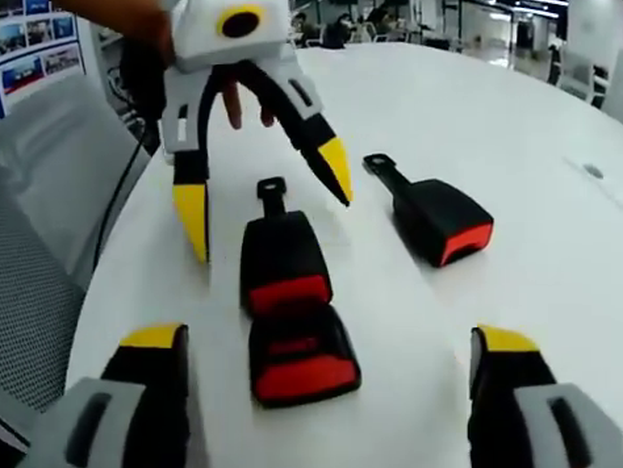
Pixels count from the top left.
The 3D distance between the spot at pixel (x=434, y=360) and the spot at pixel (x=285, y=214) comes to 14 centimeters.
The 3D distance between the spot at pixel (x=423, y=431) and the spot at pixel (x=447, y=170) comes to 24 centimeters.
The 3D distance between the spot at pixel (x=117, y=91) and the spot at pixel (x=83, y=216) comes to 119 centimeters.
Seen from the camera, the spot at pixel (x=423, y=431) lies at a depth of 10 centimeters.
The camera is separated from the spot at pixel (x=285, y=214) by 20 centimeters.
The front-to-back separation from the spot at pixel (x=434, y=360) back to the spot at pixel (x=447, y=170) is 13 centimeters.
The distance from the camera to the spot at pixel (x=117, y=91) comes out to 98 centimeters.
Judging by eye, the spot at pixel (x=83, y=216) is 26 centimeters from the camera.
